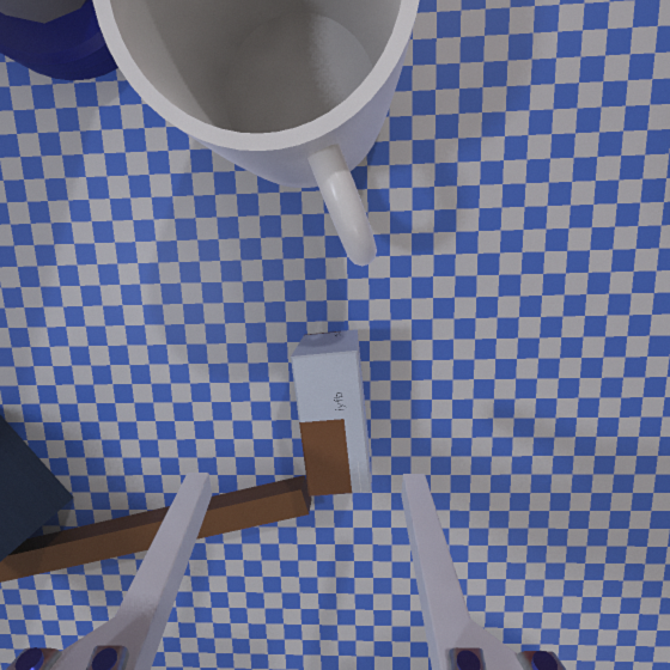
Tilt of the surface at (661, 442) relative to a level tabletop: 0 deg
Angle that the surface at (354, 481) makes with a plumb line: 90 deg
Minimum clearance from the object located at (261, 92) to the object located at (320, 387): 3.2 cm
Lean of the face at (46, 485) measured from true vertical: 0 deg
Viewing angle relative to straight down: 11 deg
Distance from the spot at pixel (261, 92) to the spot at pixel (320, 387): 12.8 cm
